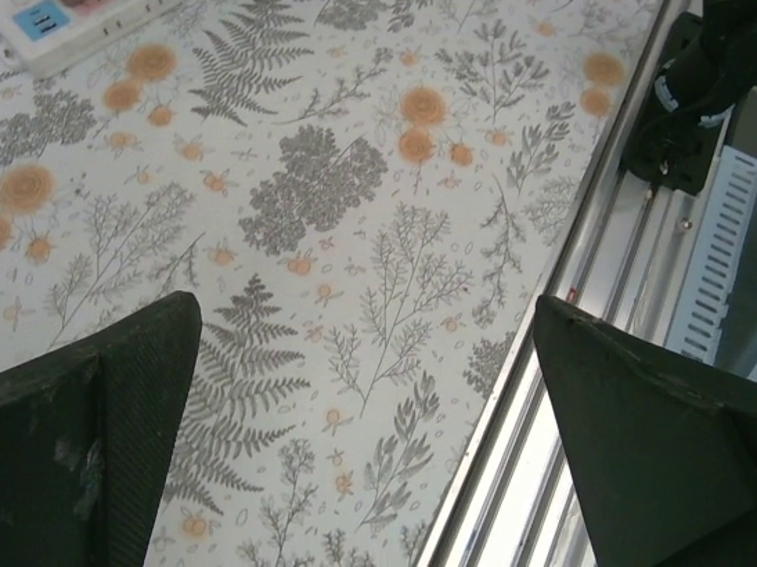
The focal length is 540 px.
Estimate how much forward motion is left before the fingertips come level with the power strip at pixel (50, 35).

32.2 centimetres or so.

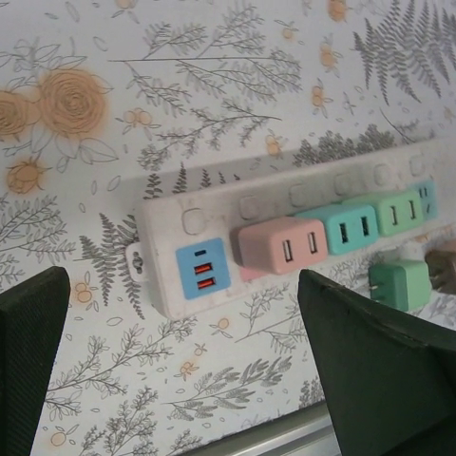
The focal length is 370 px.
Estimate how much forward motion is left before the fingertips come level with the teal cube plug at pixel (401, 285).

8.6 centimetres or so.

